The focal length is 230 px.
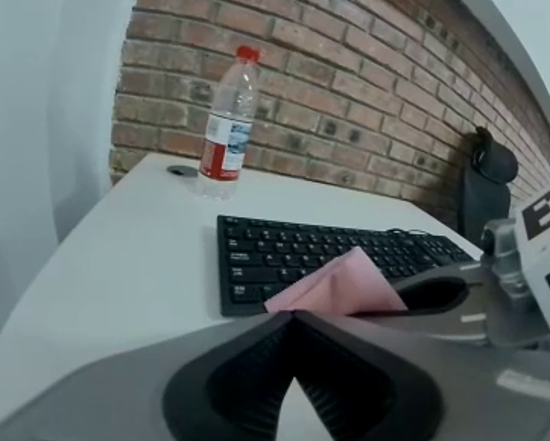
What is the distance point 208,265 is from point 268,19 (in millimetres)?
511

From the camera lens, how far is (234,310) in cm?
15.9

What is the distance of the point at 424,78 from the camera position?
52.8 centimetres

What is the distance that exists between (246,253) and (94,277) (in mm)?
134

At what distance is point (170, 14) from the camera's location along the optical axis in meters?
0.345

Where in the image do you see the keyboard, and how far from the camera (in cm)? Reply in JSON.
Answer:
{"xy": [313, 251], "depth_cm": 24.1}

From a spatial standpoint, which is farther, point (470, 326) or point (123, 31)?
point (123, 31)

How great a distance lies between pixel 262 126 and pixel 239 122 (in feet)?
0.745

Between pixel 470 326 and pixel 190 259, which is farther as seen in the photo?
pixel 190 259

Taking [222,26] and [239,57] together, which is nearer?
[239,57]

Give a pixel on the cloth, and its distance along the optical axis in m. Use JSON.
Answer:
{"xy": [335, 288], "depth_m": 0.159}

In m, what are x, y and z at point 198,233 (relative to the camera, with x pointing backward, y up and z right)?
(-0.262, -0.016, -0.090)

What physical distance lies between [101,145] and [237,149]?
345 millimetres

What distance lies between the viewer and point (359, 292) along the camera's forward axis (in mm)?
153

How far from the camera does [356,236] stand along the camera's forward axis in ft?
0.986

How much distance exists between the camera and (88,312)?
0.137 metres

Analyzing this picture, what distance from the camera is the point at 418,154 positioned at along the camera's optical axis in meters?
0.653

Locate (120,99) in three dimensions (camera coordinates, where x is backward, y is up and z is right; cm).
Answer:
(-40.5, 25.4, -33.7)

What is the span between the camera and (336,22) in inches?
16.42
